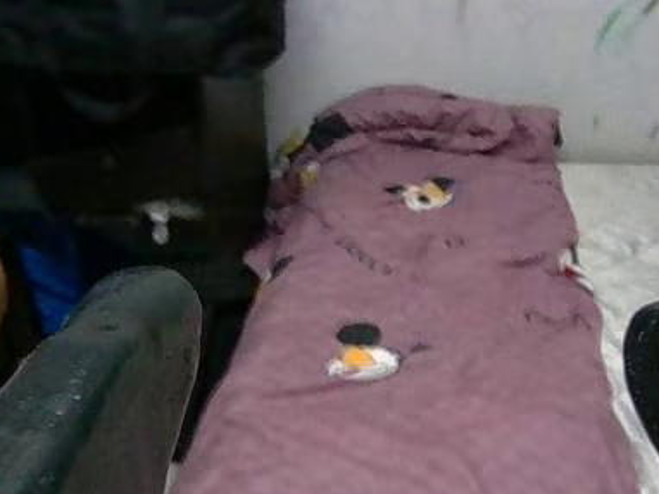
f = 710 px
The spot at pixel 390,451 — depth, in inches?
It's roughly 26.2 in from the lens.
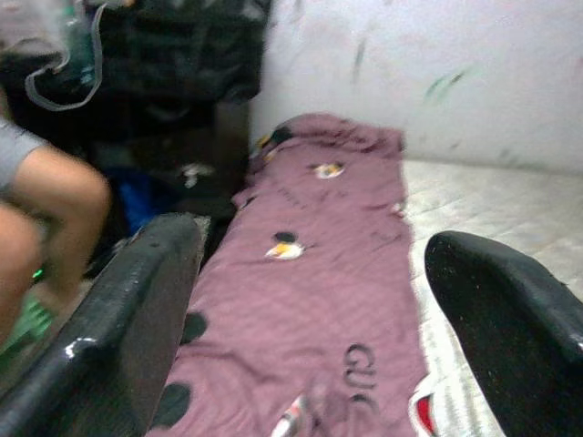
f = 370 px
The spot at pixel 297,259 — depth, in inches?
It's roughly 31.2 in from the lens.
